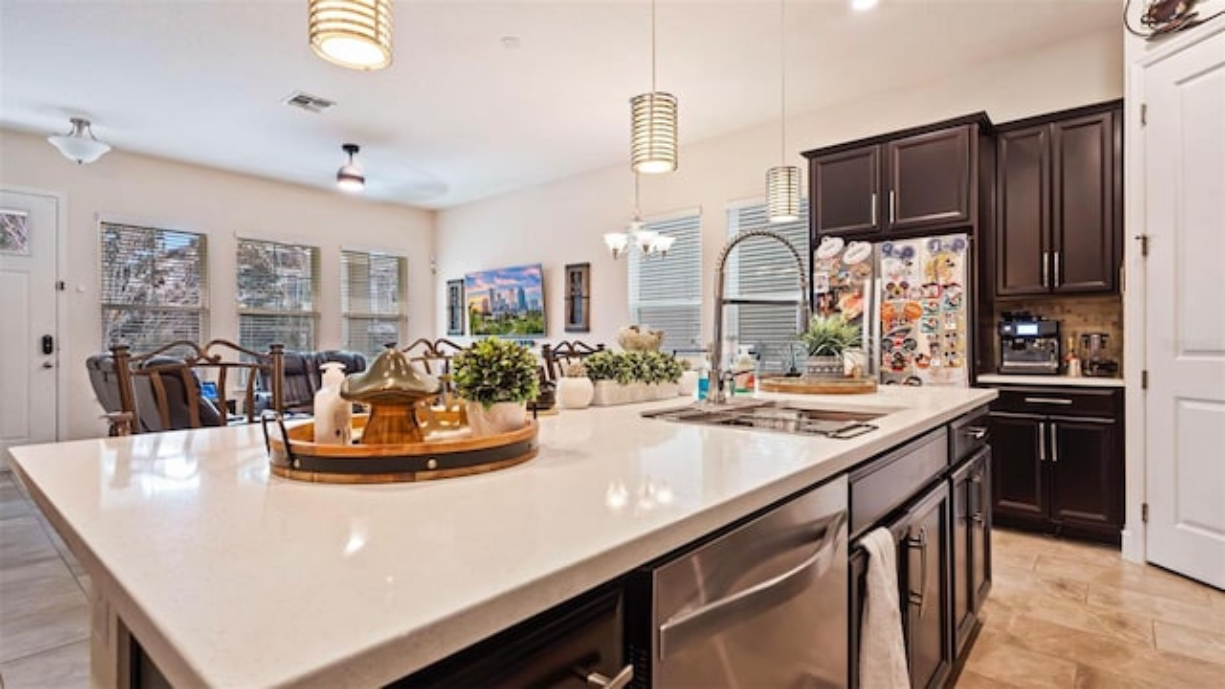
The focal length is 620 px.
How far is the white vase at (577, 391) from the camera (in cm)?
185.4
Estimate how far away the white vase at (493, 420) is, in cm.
114.1
